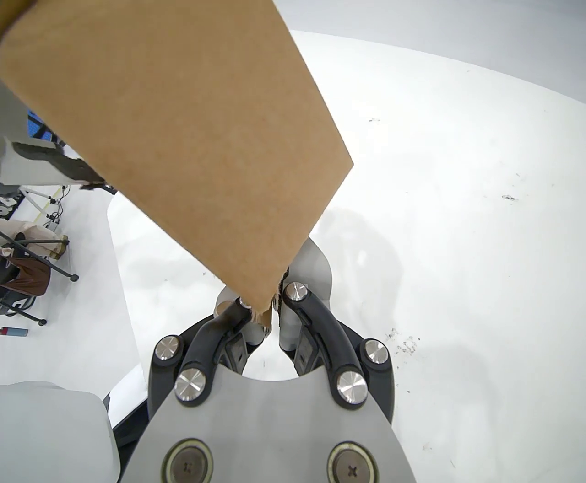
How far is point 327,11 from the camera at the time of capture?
0.405 m

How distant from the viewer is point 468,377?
0.162 meters

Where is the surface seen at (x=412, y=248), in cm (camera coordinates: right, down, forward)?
(13.2, 0.4, 21.0)

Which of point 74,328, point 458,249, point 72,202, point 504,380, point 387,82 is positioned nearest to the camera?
point 504,380

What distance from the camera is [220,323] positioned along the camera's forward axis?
0.258ft

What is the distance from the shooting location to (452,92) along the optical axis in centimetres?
24.0

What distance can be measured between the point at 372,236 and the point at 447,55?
0.289m

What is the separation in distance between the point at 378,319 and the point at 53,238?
2.671 meters

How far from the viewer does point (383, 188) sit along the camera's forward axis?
24.3 centimetres

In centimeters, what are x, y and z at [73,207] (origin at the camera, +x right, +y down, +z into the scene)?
(-211.1, -40.3, 223.1)

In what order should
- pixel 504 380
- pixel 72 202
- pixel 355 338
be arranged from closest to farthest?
pixel 355 338
pixel 504 380
pixel 72 202

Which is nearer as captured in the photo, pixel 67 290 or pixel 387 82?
pixel 387 82

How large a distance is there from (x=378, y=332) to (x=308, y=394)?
0.168 m

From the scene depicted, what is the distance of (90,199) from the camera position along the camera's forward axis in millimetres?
2108

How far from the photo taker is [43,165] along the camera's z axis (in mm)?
86

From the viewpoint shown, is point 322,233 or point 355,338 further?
point 322,233

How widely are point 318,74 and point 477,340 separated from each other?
0.425 meters

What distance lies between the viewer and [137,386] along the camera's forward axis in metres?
0.647

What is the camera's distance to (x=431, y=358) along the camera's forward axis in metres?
0.177

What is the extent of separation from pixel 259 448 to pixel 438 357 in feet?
0.624

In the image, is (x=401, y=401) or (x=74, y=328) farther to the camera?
(x=74, y=328)

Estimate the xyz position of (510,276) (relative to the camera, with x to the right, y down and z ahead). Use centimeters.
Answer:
(19.5, 2.5, 16.8)

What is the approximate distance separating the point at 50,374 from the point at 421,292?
2321 millimetres
